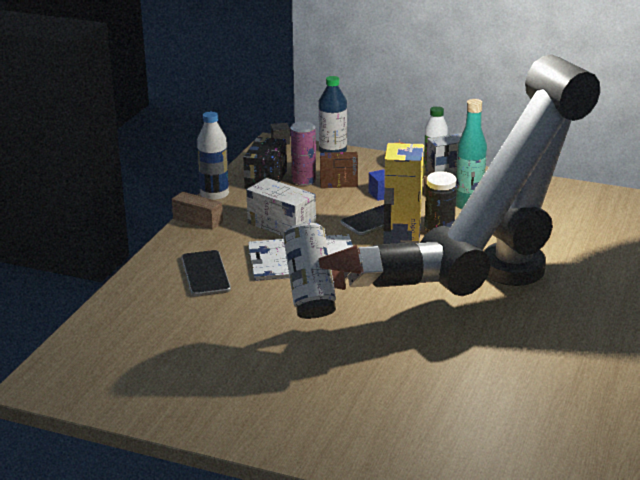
If I'm looking through this camera, how far away is the bottle at column 212, row 159? Roughly is fine.
The bottle at column 212, row 159 is at a depth of 255 cm.
How do the spot at pixel column 347, row 208 and the spot at pixel column 300, row 342 compare, which is closer to the camera?
The nearer to the camera, of the spot at pixel column 347, row 208 and the spot at pixel column 300, row 342, is the spot at pixel column 300, row 342.
What distance separates the spot at pixel column 286, row 151 from the camera? Roughly is fine.
The depth at the spot at pixel column 286, row 151 is 269 cm.
How far from the camera would you say the box at column 279, row 206 is? Roughly is fine.
The box at column 279, row 206 has a depth from the camera of 242 cm.
How far away does the spot at pixel column 208, row 186 sit from the point where this was shot? Roughly is fine.
Along the camera's viewing axis, the spot at pixel column 208, row 186 is 258 cm out.
please estimate depth for the spot at pixel column 252, row 177
Roughly is fine.
The camera is separated from the spot at pixel column 252, row 177 by 261 cm.
Tell me how far into the scene the spot at pixel column 511, row 308 sits, measured from the camera. Roughly is fine.
The camera sees the spot at pixel column 511, row 308 at a depth of 220 cm.
